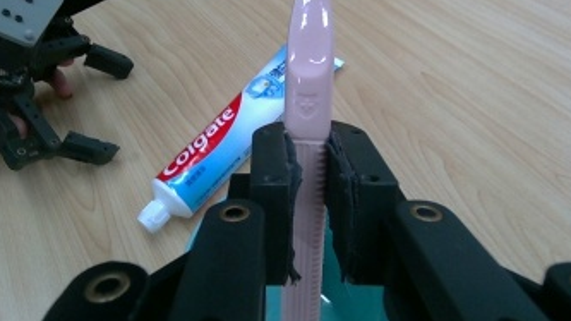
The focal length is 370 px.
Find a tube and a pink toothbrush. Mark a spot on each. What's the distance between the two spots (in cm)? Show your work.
Tube: at (189, 179), depth ≈ 25.4 cm
Pink toothbrush: at (307, 90), depth ≈ 9.4 cm
Gap in the image plane ≈ 7.9 cm
Depth gap = 25.4 − 9.4 = 16.0 cm
Distance = √(gap in the image plane² + depth gap²) = √(7.9² + 16.0²) = 17.8 cm
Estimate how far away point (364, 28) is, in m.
0.367
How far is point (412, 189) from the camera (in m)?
0.267
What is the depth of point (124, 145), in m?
0.322
